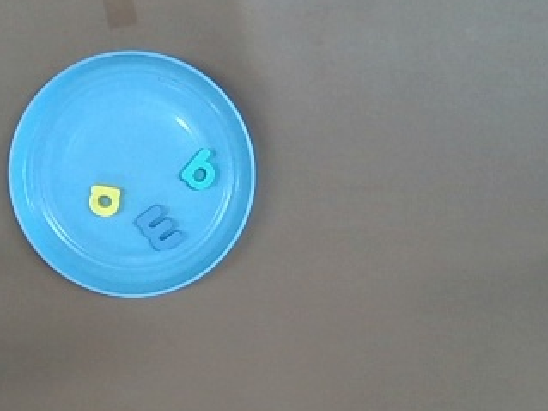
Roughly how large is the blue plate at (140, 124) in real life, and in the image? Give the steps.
True size ≈ 19.7 cm
Opposite edges: (9, 174), (255, 174)
Apparent size = 255 − 9 = 246 px
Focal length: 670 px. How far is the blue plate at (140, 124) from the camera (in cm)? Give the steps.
Distance from the camera = focal length × true size ÷ apparent size = 670 × 19.7 ÷ 246 = 53.7 cm
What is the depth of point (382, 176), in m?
0.557
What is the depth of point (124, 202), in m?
0.555
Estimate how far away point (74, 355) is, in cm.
57.8
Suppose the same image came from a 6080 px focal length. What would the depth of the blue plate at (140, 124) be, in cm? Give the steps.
Distance from the camera = focal length × true size ÷ apparent size = 6080 × 19.7 ÷ 246 = 486.9 cm
